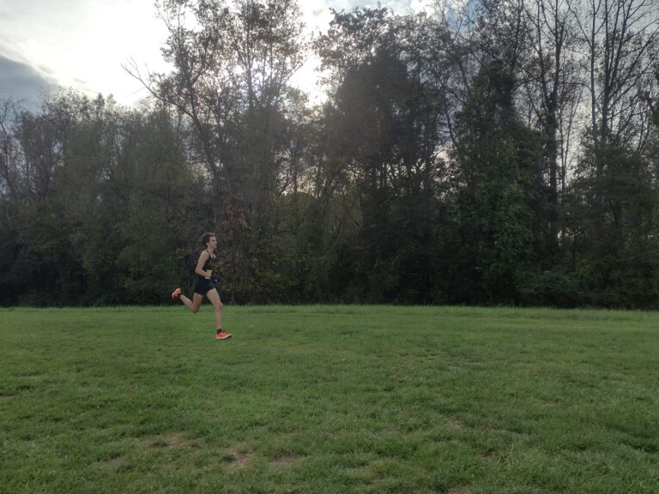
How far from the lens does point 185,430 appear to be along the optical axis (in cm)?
500

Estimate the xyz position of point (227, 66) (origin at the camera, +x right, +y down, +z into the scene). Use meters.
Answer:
(-6.89, -12.23, 34.24)

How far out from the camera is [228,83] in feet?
113

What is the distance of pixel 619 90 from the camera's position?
33811 mm

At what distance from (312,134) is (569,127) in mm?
17622

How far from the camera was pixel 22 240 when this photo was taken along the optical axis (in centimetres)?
4179

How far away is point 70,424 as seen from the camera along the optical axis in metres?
5.14

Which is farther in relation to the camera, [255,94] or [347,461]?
[255,94]

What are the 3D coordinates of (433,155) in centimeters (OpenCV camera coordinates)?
(702, -617, 3450)

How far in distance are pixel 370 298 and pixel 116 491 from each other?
29.4 metres

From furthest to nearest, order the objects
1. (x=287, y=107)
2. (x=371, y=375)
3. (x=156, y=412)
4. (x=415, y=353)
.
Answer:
1. (x=287, y=107)
2. (x=415, y=353)
3. (x=371, y=375)
4. (x=156, y=412)

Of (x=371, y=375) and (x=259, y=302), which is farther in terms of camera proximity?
(x=259, y=302)

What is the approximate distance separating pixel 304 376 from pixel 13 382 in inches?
156

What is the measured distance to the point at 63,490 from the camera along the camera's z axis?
3.79m

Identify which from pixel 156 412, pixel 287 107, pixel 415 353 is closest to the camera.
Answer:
pixel 156 412

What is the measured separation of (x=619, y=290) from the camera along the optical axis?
91.7ft

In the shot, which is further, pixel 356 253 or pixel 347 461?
pixel 356 253

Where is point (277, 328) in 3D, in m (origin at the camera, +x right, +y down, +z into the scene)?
(-1.24, 1.93, 12.07)

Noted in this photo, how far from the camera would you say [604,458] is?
4306mm

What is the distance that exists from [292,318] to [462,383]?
8657mm

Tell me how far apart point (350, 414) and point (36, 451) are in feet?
9.76

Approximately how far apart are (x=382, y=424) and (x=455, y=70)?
3328 cm

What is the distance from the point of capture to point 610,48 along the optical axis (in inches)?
1338
